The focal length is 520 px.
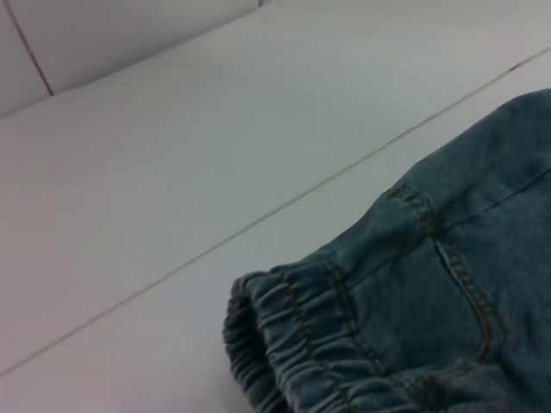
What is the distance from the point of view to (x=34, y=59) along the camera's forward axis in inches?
30.99

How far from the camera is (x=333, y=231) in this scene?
35.7cm

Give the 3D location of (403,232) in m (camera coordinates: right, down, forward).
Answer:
(0.072, 0.014, 0.295)

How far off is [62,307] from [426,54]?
0.443m

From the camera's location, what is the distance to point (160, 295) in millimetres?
349

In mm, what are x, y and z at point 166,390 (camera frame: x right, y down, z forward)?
(-58, 98, 281)

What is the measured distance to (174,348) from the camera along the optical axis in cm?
30.5

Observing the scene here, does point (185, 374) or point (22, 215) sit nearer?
point (185, 374)

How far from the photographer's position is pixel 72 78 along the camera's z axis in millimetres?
826

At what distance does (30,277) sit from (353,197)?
256mm

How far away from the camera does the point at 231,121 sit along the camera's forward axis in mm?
564

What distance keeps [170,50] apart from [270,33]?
18.2cm

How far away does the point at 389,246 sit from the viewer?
0.290 meters

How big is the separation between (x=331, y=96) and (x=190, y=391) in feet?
1.186

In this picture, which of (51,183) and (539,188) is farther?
(51,183)

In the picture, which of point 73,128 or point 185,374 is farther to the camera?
point 73,128

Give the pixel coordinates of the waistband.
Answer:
[284, 344]

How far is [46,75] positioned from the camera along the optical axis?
802 mm
